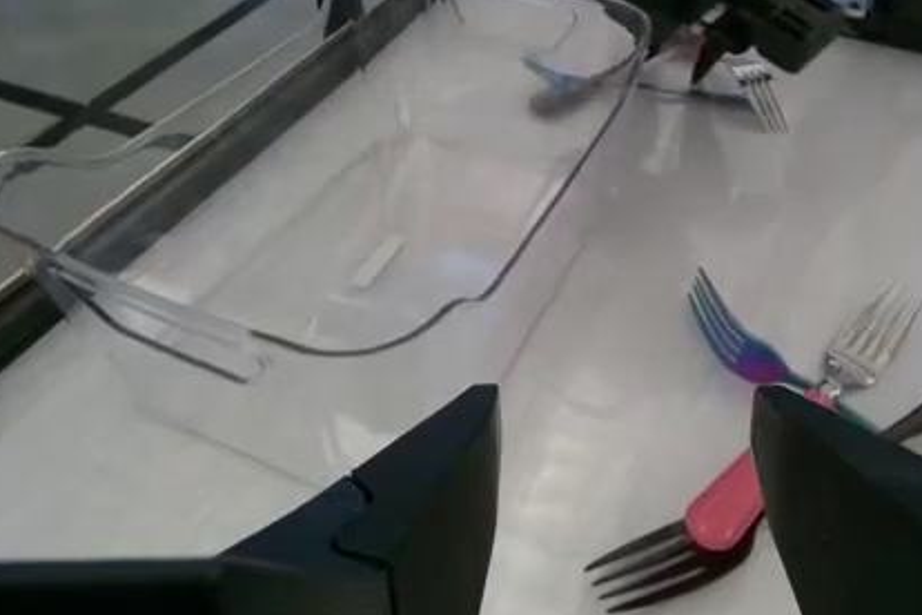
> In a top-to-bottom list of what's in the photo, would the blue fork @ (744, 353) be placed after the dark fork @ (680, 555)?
no
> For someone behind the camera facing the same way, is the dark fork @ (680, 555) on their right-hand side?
yes
